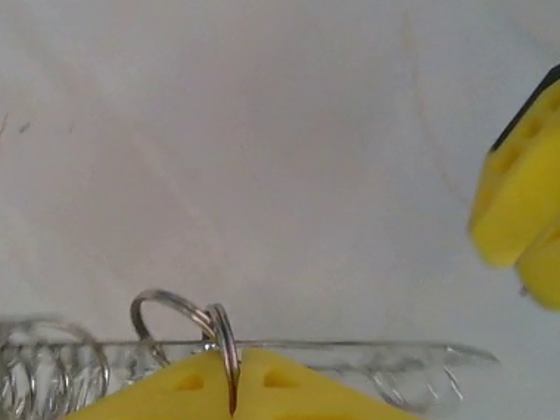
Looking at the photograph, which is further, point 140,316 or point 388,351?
point 388,351

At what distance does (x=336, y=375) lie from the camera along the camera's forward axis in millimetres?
275

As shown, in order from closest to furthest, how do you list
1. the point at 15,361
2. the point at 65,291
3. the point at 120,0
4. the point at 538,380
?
the point at 15,361, the point at 65,291, the point at 538,380, the point at 120,0

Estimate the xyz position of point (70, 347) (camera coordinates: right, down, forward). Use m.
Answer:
(-0.089, 0.058, 0.242)

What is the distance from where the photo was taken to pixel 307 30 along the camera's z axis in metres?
0.374

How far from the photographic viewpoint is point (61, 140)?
29.1 centimetres

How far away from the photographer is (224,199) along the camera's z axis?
0.301m

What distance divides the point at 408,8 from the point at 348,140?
0.135 m

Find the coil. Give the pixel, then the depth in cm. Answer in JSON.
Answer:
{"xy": [12, 372], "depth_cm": 23.3}

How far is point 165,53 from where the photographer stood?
1.098 ft

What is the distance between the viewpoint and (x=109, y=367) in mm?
245

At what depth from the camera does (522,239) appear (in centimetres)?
18.4

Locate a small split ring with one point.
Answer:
(183, 317)

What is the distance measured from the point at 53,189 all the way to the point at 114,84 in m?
0.073

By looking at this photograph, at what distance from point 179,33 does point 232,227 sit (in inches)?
5.22

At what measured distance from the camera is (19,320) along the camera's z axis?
24.7cm

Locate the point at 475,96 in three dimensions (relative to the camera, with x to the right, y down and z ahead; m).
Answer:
(0.126, -0.075, 0.386)

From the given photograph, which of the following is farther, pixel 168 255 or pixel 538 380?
pixel 538 380

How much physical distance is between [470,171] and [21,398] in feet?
0.882
